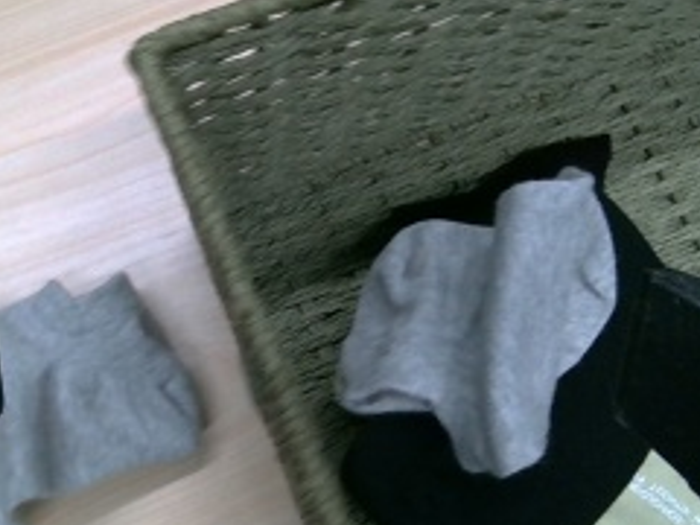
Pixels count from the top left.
estimated width of the grey sock at (485, 298) = 0.075 m.
depth to the grey sock at (485, 298) = 0.189 m.
the woven basket at (354, 91) depth (from camera) = 0.204 m.
